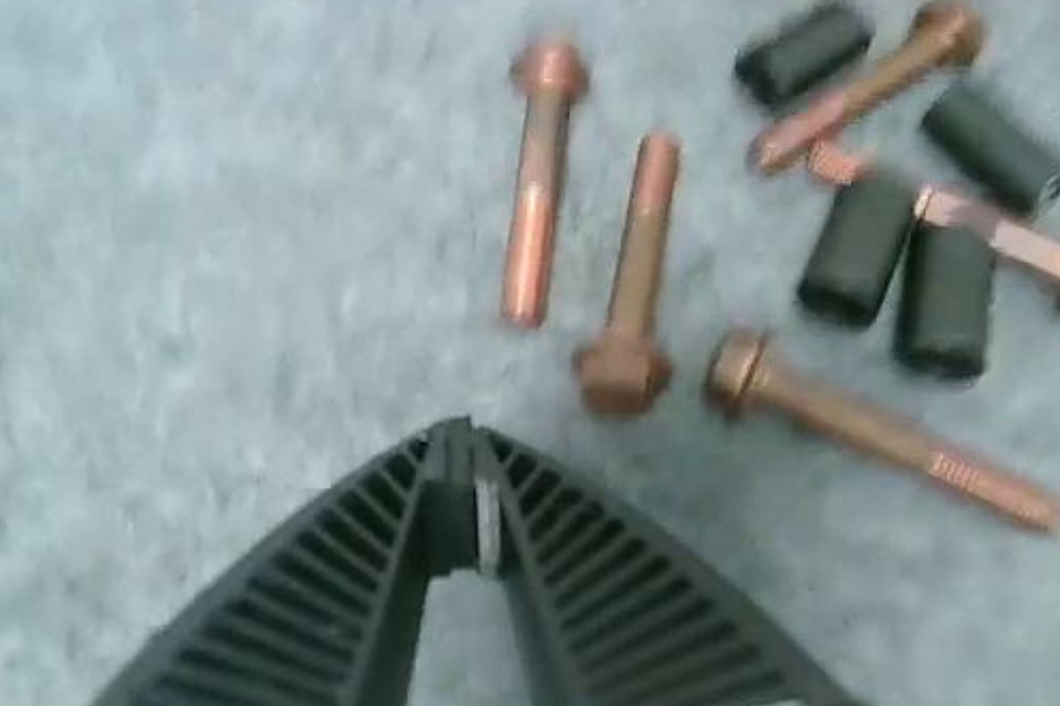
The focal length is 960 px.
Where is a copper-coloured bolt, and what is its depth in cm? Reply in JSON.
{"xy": [945, 33], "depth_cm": 25.0}
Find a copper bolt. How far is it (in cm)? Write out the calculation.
Pixel: (745, 378)
Edge pixels: (712, 362), (1038, 484)
Span in pixels = sqrt((1038 - 712)^2 + (484 - 362)^2) = 348 px
Physical span: about 7.0 cm
Distance = focal length * physical span / span in pixels = 960 * 7.0 / 348 = 19.3 cm
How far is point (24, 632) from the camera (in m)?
0.179
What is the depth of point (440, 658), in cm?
18.0
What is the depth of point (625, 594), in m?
0.098
